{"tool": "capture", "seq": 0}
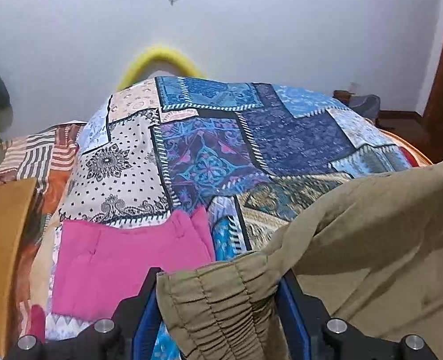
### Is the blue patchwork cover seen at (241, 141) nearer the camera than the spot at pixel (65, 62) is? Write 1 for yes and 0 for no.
1

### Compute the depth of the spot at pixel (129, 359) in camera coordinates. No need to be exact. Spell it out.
six centimetres

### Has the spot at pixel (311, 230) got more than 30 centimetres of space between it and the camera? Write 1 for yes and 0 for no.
0

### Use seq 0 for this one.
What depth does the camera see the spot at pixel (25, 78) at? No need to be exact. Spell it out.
one hundred nine centimetres

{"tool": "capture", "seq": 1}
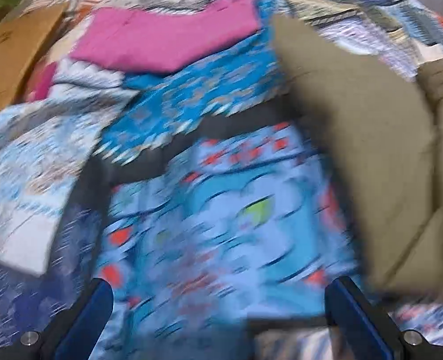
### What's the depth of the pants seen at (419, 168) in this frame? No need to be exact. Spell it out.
eleven centimetres

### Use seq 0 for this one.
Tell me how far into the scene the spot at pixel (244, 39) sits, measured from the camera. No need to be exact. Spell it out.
one hundred thirty-two centimetres

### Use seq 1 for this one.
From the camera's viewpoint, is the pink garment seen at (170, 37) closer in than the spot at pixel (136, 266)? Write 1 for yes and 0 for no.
0

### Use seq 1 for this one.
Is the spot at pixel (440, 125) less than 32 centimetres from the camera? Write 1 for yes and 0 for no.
1

